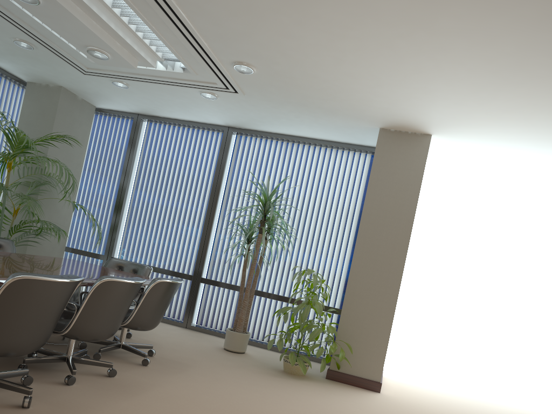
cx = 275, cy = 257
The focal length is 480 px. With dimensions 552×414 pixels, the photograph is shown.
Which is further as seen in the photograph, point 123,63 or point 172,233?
point 172,233

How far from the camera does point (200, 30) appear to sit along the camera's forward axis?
13.4 ft

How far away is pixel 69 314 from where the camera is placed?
13.5 feet

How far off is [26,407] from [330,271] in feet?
14.6

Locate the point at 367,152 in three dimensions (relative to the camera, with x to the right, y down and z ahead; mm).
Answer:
(1266, -1459, 6586)

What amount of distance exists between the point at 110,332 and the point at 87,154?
486cm

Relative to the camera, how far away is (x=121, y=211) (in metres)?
7.34

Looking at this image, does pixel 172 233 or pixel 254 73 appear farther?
pixel 172 233

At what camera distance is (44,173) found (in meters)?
6.35

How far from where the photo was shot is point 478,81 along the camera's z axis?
3.95 meters

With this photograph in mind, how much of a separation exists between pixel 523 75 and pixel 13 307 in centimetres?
396

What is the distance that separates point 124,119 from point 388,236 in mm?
4700

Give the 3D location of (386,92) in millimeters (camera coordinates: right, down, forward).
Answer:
(1067, -1590, 4577)

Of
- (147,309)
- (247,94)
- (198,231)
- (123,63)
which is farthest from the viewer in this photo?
(198,231)

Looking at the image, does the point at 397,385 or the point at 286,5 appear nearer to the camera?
the point at 286,5

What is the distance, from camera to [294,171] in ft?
22.5

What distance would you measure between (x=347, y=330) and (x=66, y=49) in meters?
4.48

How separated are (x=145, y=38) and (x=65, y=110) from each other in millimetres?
2969

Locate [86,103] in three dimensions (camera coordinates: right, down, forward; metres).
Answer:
(-2.90, -2.36, 7.28)

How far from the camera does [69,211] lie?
7.40 metres

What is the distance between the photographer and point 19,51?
5.64 meters

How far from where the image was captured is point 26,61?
235 inches

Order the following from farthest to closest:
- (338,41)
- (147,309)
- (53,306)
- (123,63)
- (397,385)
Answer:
(397,385), (123,63), (147,309), (338,41), (53,306)
